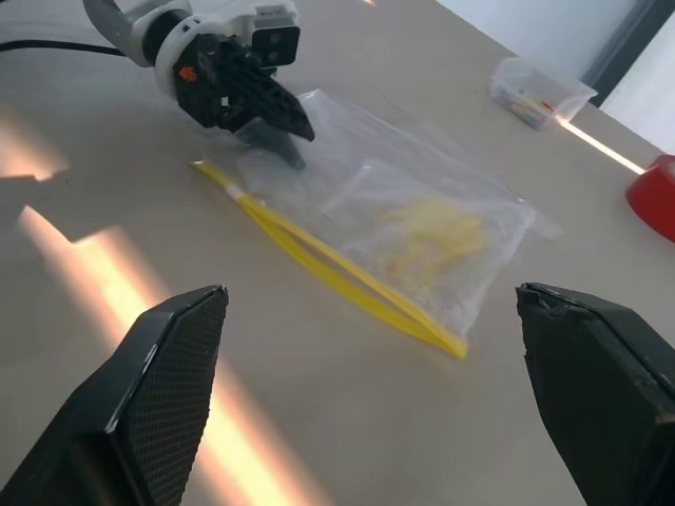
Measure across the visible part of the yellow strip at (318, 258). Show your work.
Actual size ≈ 17.4 cm
Edge pixels: (233, 199), (462, 357)
Apparent size = √((462 − 233)² + (357 − 199)²) = 278 px
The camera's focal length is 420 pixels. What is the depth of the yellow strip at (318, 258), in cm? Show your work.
Distance from the camera = focal length × actual size / apparent size = 420 × 17.4 / 278 = 26.3 cm
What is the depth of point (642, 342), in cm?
6.6
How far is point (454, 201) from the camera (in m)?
0.33
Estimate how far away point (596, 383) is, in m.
0.07
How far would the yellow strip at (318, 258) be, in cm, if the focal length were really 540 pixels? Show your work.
Distance from the camera = focal length × actual size / apparent size = 540 × 17.4 / 278 = 33.8 cm
